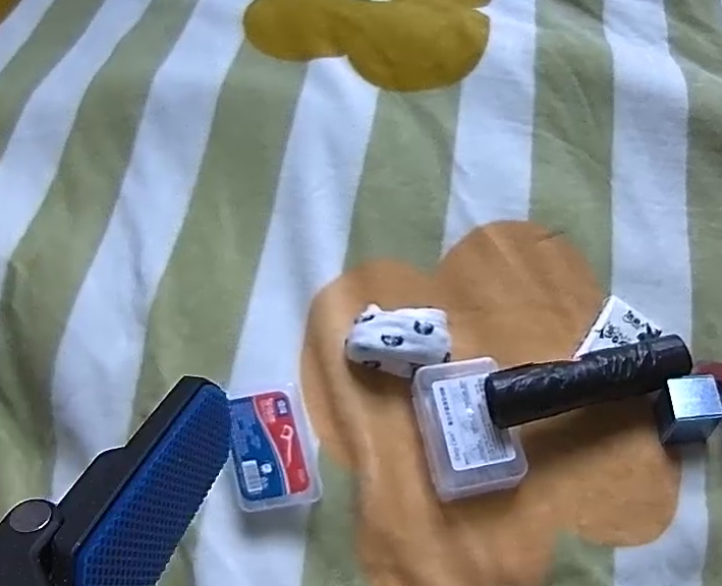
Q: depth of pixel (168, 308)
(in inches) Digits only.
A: 17.8
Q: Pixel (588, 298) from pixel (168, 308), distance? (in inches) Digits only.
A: 12.3
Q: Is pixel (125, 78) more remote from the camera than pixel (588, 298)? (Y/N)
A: Y
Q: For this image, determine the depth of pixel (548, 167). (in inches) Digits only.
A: 19.4
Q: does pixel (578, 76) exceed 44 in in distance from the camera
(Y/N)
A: N
